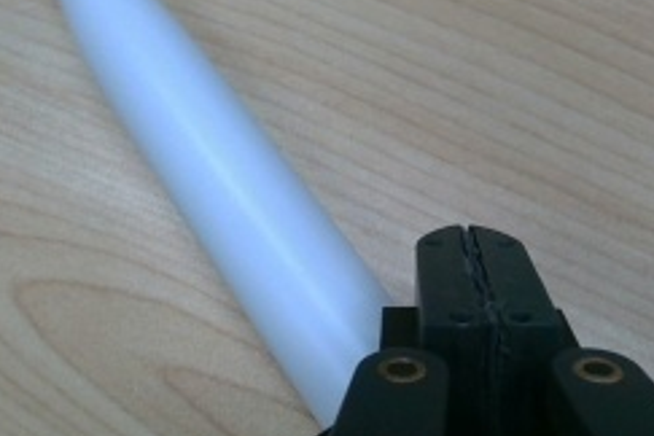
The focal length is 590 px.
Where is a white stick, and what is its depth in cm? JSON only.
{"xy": [305, 283], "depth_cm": 9.8}
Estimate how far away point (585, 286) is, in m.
0.134
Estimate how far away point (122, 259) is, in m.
0.132
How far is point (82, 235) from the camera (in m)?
0.133
